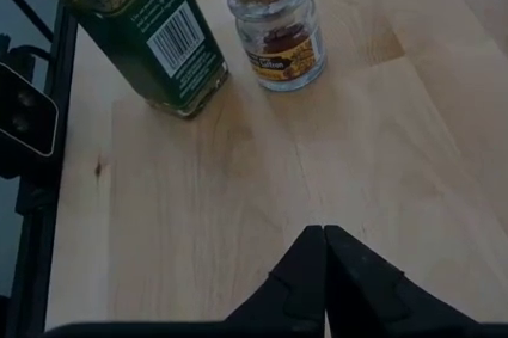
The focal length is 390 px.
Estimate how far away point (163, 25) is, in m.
0.181
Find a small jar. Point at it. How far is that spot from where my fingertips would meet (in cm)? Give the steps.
Where the fingertips would meet: pixel (324, 241), depth ~ 10.9 cm
Small jar: pixel (271, 1), depth ~ 17.4 cm
Forward = object depth - fingertip depth = 17.4 - 10.9 = 6.5 cm
Right of the fingertips ~ -1.7 cm
Down from the fingertips ~ -9.7 cm
Straight-line distance = sqrt(forward**2 + right**2 + down**2) = sqrt(6.5**2 + (-1.7)**2 + (-9.7)**2) = 11.8 cm
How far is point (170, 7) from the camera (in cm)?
17.9
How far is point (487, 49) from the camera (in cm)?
19.6
